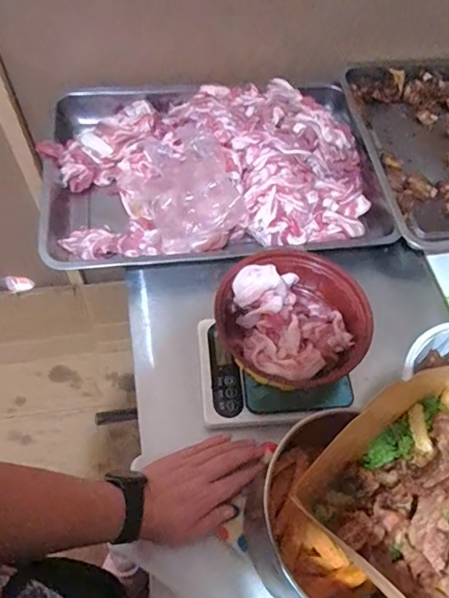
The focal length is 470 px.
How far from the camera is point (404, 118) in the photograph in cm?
80.0

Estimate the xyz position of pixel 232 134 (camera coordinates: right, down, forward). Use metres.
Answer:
(0.012, -0.237, 0.677)

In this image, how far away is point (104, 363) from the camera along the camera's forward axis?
1.36 meters

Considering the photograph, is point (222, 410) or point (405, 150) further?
point (405, 150)

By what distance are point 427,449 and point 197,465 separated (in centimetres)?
22.5

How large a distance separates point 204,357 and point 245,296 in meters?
0.09

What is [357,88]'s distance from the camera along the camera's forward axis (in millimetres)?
781

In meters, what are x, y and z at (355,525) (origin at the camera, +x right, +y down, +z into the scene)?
(0.100, 0.173, 0.359)

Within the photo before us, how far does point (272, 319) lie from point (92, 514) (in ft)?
0.89

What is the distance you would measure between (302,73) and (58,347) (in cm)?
96.0

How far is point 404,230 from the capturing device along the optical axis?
66.1 cm

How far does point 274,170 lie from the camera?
0.63 m

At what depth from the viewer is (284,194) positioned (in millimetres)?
617

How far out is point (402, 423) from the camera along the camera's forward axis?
40.5 centimetres

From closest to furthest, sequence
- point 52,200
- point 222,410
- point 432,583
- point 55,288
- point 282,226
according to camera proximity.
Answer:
point 432,583 → point 222,410 → point 282,226 → point 52,200 → point 55,288

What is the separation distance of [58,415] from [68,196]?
2.895 feet

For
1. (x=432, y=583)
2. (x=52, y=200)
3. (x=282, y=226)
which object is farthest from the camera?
(x=52, y=200)

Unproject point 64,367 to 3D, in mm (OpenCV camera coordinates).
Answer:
(-459, 195, 1347)

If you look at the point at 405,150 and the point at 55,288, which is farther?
the point at 55,288

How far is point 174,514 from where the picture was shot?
1.542 ft

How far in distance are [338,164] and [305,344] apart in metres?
0.32

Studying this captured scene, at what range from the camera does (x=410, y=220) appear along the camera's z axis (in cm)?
68.9
